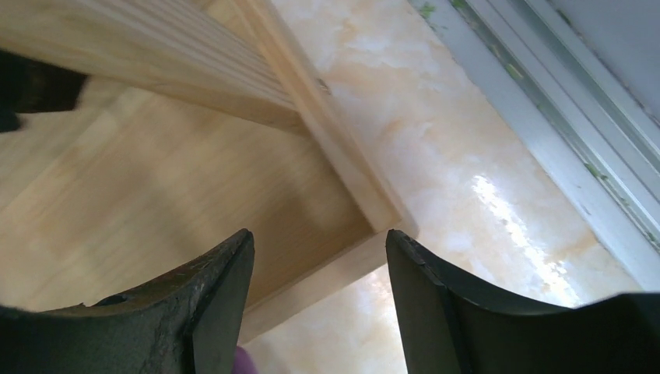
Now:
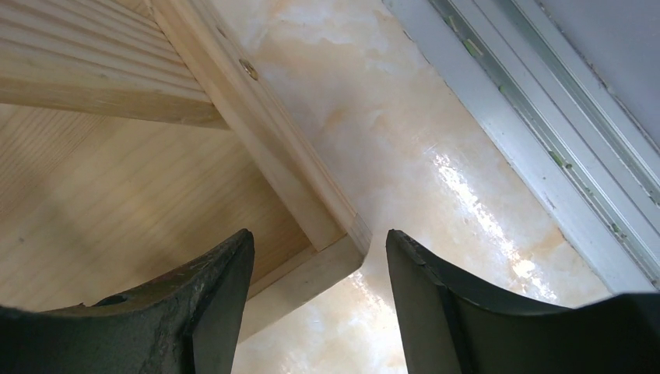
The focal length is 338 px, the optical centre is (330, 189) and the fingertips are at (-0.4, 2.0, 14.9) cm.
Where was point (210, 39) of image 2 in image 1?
[297, 61]
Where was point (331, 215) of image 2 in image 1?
[389, 204]
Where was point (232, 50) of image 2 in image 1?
[310, 70]
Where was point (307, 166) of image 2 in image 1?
[369, 164]
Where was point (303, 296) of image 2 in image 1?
[362, 271]
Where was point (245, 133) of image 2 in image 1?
[322, 135]
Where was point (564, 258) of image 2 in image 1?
[598, 258]
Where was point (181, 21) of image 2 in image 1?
[277, 48]
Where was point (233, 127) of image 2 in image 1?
[312, 130]
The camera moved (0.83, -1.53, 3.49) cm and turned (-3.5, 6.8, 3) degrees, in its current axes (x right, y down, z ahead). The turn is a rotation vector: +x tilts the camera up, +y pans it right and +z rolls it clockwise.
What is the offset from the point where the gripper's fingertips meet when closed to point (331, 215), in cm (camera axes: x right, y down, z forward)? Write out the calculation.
Same point in image 1: (389, 204)
Lens distortion: small
Corrected for the turn = (389, 204) rotated by (3.5, -6.8, -3) degrees = (348, 181)
Parallax in y = 181 - 215 = -34 px
Pixels from centre = 181 - 189 = -8 px
Depth = (focal length × move down - pixels from centre × move ahead) / parallax = (338 × (-1.53) - (-8) × 3.49) / (-34) = (-517.14 - (-27.92)) / (-34) = -489.22 / (-34) = 14.4 cm
Right of the camera = (x - centre x) × depth / focal length = (331 - 330) × 14.4 / 338 = 0.0 cm
Down from the camera = (y - centre y) × depth / focal length = (215 - 189) × 14.4 / 338 = 1.1 cm
From the fingertips = (right, down, depth) - fingertips = (0.0, 1.1, 14.4) - (-0.4, 2.0, 14.9) = (0.4, -0.9, -0.5) cm
If I closed now, would that point be between the fingertips? yes
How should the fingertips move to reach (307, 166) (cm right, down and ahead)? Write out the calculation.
Same point in image 1: (369, 164)
Lens distortion: small
Corrected for the turn = (369, 164) rotated by (3.5, -6.8, -3) degrees = (327, 142)
Parallax in y = 142 - 166 = -24 px
Pixels from centre = 142 - 189 = -47 px
Depth = (focal length × move down - pixels from centre × move ahead) / parallax = (338 × (-1.53) - (-47) × 3.49) / (-24) = (-517.14 - (-164.03)) / (-24) = -353.11 / (-24) = 14.7 cm
Right of the camera = (x - centre x) × depth / focal length = (307 - 330) × 14.7 / 338 = -1.0 cm
Down from the camera = (y - centre y) × depth / focal length = (166 - 189) × 14.7 / 338 = -1.0 cm
From the fingertips = (right, down, depth) - fingertips = (-1.0, -1.0, 14.7) - (-0.4, 2.0, 14.9) = (-0.6, -3.0, -0.2) cm
If I closed now, would that point be between the fingertips? no
